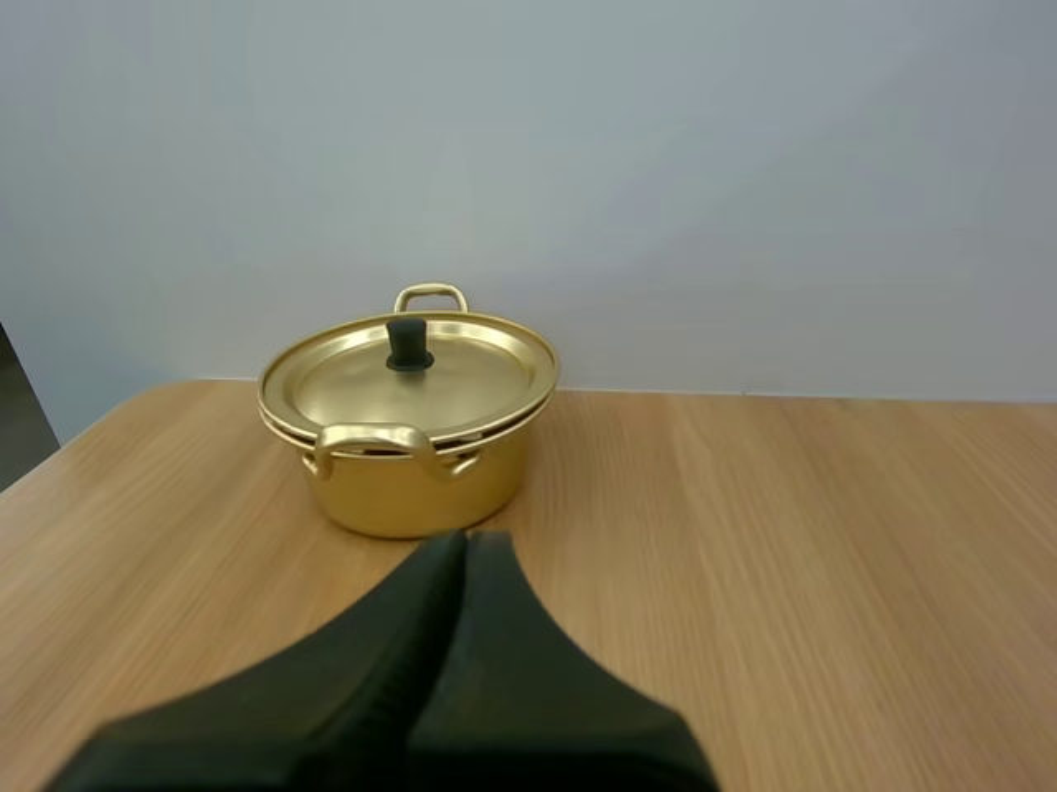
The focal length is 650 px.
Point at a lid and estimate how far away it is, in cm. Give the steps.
Pixel: (453, 375)
Edges: (275, 359), (556, 366)
Apparent span = sqrt((556 - 275)^2 + (366 - 359)^2) = 281 px
Actual span: about 16.3 cm
Depth = focal length * actual span / apparent span = 650 * 16.3 / 281 = 37.7 cm
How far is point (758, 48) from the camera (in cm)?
38.7
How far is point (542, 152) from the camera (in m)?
0.425
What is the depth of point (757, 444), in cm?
43.2
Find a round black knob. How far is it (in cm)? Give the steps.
Pixel: (408, 350)
Edges: (410, 317), (410, 370)
Apparent span = 370 - 317 = 53 px
Actual span: about 3.0 cm
Depth = focal length * actual span / apparent span = 650 * 3.0 / 53 = 36.8 cm
